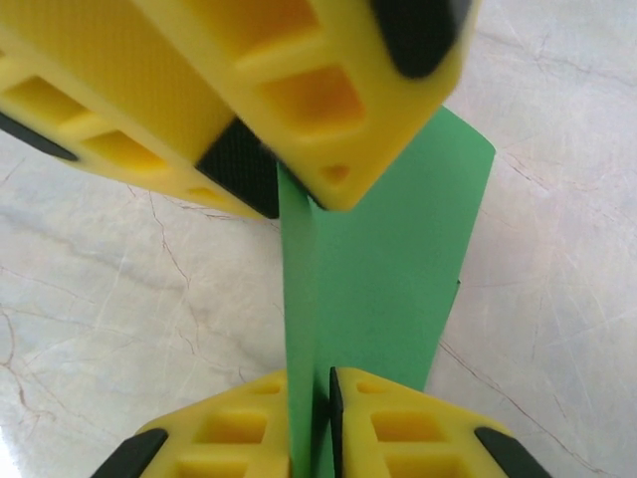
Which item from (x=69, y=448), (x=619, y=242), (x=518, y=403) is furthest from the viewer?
(x=619, y=242)

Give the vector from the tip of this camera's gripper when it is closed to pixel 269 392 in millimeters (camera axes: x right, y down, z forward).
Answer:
(-10, -4, -15)

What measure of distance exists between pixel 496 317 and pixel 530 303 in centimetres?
1.5

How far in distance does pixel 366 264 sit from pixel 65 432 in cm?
9.5

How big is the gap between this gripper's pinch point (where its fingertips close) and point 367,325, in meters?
0.03

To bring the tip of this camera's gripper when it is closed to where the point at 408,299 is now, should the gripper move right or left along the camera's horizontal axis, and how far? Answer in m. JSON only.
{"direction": "right", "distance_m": 0.029}

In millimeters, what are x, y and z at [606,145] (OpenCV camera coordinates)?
(128, -41, 170)

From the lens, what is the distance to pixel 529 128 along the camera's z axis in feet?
0.55

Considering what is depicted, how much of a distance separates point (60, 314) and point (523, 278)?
148 millimetres

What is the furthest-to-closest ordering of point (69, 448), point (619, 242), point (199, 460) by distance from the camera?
point (619, 242), point (69, 448), point (199, 460)

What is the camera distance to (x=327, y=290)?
12.1 cm

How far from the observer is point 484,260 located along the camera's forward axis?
13.7 cm

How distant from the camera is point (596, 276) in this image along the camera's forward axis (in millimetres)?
141

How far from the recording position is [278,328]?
0.12m

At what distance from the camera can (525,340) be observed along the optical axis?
0.13 m

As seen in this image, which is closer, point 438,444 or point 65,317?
point 438,444

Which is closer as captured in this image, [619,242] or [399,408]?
[399,408]

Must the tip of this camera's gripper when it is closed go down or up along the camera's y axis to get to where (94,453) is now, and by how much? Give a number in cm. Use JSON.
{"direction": "down", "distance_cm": 1.9}

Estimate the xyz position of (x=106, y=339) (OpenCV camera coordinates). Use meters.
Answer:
(-0.058, 0.028, 0.109)

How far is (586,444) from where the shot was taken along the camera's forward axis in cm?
11.7

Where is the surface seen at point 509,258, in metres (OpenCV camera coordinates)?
(0.070, 0.006, 0.139)

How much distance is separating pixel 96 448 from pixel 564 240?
16.6 cm

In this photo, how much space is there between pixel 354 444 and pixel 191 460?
2.5 cm

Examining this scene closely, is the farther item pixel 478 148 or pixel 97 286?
pixel 478 148

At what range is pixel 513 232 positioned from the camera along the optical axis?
144 millimetres

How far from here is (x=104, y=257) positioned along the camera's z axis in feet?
0.39

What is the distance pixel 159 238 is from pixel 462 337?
0.332ft
